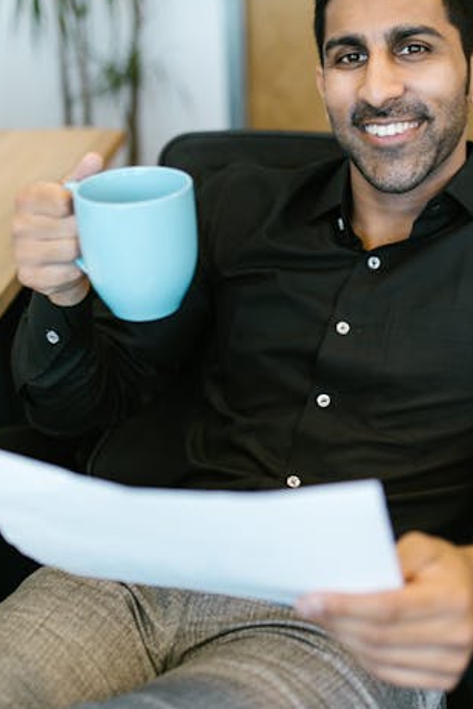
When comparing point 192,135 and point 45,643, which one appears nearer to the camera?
point 45,643

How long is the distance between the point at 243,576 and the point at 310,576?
0.06 m

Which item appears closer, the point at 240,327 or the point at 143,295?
the point at 143,295

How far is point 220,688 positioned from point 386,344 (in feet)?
1.51

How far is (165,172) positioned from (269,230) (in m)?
0.39

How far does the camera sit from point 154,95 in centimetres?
320

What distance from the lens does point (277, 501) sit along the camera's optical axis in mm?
708

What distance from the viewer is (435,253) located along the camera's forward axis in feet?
4.10

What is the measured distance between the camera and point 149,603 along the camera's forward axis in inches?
45.0

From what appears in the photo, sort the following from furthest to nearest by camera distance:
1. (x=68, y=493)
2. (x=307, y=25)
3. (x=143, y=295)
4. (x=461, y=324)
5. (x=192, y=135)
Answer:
(x=307, y=25), (x=192, y=135), (x=461, y=324), (x=143, y=295), (x=68, y=493)

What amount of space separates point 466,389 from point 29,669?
55cm

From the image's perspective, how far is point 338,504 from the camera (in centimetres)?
69

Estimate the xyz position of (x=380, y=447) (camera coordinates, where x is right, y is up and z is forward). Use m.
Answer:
(0.16, -0.11, 1.22)

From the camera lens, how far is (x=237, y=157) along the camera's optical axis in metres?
1.51

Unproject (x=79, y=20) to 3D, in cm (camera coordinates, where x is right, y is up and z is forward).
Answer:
(-44, 93, 297)

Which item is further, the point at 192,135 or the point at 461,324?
the point at 192,135

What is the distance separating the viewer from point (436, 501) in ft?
3.90

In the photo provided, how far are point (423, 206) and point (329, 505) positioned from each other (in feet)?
2.42

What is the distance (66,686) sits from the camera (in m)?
1.04

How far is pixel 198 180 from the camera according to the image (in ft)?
4.88

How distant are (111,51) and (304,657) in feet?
8.10

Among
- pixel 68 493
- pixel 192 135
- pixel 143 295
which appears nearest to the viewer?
pixel 68 493

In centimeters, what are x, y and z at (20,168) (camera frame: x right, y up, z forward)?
(-34, 29, 168)
